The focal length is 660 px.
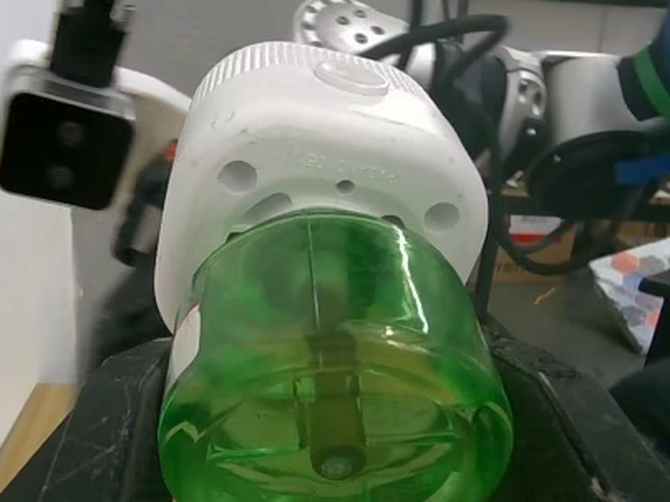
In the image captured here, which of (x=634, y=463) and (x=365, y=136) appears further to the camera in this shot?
(x=365, y=136)

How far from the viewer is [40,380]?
536mm

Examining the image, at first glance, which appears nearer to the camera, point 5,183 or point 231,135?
point 231,135

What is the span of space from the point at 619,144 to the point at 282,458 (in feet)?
0.887

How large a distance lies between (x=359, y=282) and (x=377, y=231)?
0.012m

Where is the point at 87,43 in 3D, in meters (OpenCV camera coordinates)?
(-0.072, -0.060, 0.187)

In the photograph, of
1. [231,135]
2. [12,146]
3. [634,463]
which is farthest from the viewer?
[12,146]

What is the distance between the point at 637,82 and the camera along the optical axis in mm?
295

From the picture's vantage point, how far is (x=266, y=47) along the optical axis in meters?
0.117

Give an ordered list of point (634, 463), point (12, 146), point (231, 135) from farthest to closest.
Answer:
point (12, 146), point (231, 135), point (634, 463)

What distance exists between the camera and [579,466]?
2.55 inches

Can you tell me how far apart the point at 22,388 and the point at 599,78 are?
0.446 metres

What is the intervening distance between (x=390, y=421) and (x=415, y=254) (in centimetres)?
2.3

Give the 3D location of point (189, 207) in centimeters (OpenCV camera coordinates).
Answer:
(-2.2, -0.6, 9.7)

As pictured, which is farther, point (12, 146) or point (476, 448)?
point (12, 146)

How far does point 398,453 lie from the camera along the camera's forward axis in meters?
0.075

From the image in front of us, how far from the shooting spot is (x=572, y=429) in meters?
0.068

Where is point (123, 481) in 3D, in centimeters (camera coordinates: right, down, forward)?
(-2.0, 2.2, 5.9)

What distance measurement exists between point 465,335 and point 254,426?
26 mm

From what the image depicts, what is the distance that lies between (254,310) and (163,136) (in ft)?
0.523

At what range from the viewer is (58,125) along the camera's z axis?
181 mm

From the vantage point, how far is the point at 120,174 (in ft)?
0.641

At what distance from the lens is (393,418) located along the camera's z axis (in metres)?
0.072
